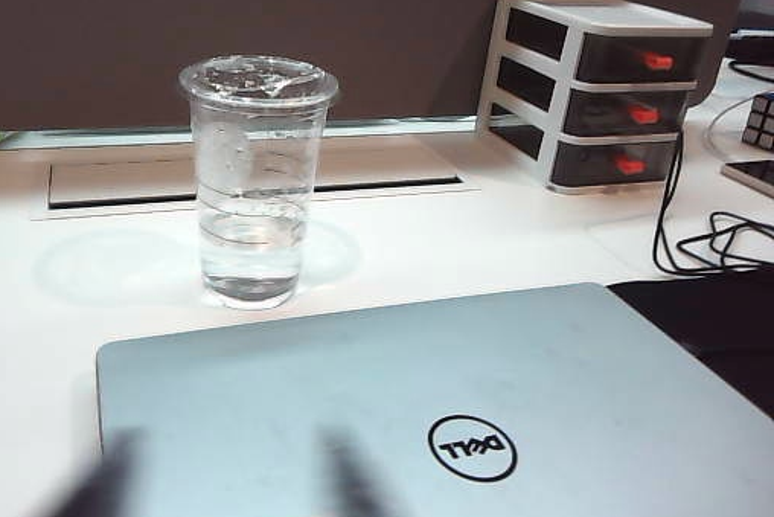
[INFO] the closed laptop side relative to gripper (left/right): right
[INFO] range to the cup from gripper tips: 30.8 cm
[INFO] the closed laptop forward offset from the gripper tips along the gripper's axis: 17.1 cm
